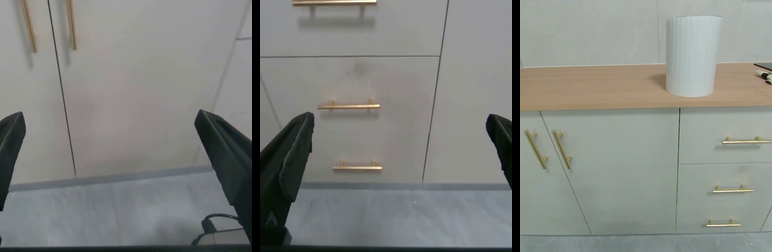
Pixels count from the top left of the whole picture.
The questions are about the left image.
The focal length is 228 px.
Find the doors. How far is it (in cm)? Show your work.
Position in the image: (144, 83)
Opposite edges: (66, 88), (216, 88)
Apparent size = 216 - 66 = 150 px
True size ~ 40.2 cm
Depth = focal length * true size / apparent size = 228 * 40.2 / 150 = 61.1 cm
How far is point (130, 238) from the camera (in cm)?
74.6
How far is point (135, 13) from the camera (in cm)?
46.6
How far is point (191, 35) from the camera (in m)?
0.508
